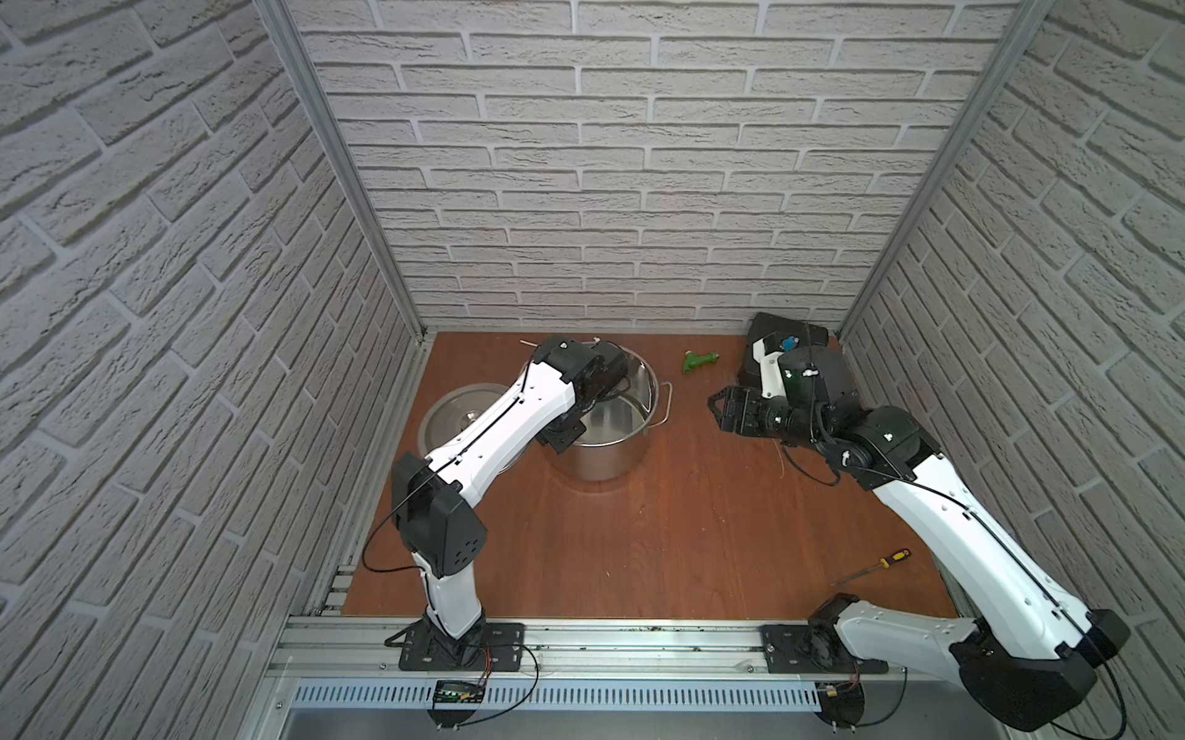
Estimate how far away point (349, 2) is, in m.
0.71
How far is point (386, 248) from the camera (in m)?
1.04
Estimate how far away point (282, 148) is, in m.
0.75
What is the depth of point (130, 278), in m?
0.50
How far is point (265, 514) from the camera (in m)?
0.71
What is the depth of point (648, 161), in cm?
90.6
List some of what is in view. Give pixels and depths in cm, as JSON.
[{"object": "stainless steel pot lid", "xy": [452, 414], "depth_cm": 103.4}, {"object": "white vent grille", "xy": [407, 695], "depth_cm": 71.3}, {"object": "yellow handled screwdriver", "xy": [883, 564], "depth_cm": 84.5}, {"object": "green plastic tap", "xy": [691, 360], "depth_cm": 115.5}, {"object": "aluminium front rail", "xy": [578, 651], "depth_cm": 77.0}]
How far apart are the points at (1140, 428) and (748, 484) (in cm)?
56.6
